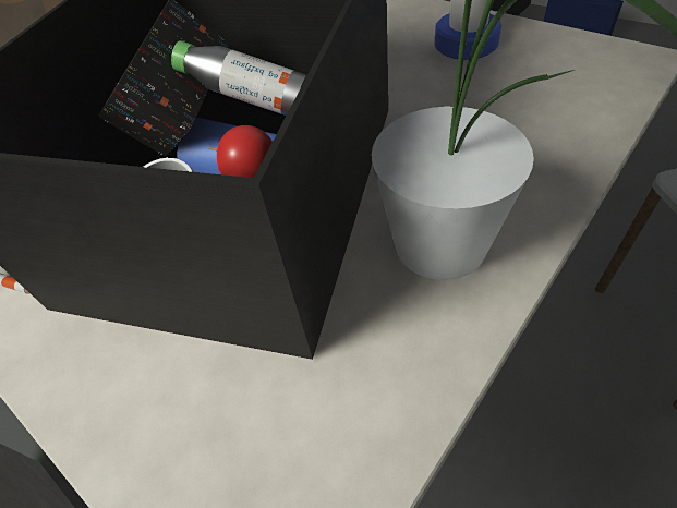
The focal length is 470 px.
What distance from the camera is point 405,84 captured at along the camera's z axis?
2.338 feet

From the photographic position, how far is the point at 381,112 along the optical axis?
0.62 meters

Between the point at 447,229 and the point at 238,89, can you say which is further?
the point at 238,89

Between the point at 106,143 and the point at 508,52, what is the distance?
1.989 ft

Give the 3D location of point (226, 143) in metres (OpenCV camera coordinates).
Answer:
(-0.111, -0.110, 0.464)

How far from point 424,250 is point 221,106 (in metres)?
0.44

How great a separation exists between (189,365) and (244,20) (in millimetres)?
449

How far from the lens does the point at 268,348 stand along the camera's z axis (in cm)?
44.1

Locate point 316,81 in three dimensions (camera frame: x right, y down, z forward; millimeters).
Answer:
(-16, -127, 344)

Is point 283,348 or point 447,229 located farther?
point 283,348

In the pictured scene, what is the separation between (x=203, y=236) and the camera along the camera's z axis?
0.32 m

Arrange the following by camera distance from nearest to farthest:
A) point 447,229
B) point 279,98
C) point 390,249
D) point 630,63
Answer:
point 447,229
point 279,98
point 390,249
point 630,63

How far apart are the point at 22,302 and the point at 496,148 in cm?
51.9

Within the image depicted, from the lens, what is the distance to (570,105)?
2.101ft

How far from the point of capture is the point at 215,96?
28.59 inches

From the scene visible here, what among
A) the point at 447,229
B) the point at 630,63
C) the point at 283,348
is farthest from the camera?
the point at 630,63

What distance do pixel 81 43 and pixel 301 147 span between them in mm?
333

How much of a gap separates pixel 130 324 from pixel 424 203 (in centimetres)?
32.1

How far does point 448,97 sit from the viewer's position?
0.68 meters

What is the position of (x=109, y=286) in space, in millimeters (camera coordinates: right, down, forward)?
(-206, 29, 421)

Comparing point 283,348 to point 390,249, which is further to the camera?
point 390,249

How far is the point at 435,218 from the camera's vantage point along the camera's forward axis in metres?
0.39

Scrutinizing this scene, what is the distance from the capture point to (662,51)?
0.70m
